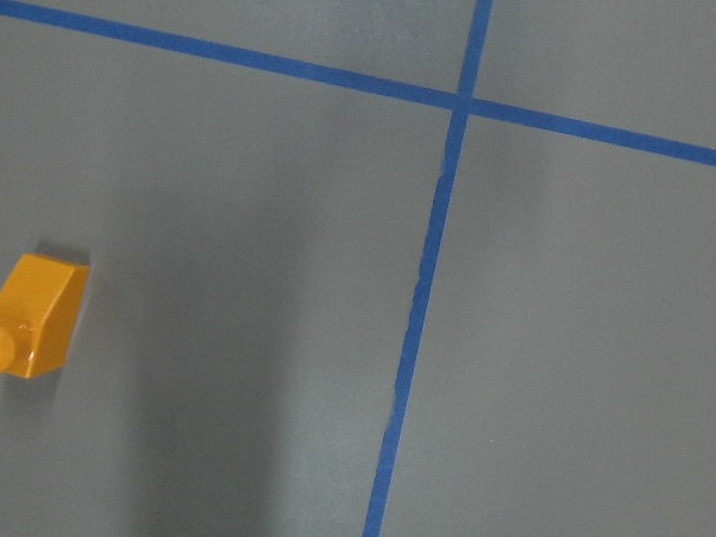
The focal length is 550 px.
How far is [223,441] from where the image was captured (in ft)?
1.099

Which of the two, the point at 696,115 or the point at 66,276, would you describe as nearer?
the point at 66,276

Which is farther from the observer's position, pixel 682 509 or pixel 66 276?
pixel 682 509

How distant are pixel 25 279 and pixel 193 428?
12.7 cm

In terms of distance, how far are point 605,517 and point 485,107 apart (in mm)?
266

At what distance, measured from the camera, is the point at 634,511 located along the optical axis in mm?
345

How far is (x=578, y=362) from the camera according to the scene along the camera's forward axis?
34.1cm

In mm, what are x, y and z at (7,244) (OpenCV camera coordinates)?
(-209, -15, 328)

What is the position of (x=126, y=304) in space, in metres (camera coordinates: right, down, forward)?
(-0.139, 0.022, 0.331)

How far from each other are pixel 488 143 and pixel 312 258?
0.128 m

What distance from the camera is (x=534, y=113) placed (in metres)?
0.335

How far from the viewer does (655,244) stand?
340 mm

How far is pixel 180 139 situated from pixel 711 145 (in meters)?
0.326

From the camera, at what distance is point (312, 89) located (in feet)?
1.087

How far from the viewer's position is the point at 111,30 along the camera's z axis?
0.326 meters

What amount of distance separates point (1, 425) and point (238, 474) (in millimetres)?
145

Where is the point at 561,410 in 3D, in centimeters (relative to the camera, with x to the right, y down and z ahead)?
(12.6, 8.8, 34.1)

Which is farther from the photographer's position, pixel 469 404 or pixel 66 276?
pixel 469 404

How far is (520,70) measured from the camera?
0.335m

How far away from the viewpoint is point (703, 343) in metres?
0.343

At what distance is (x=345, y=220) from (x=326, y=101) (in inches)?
2.86
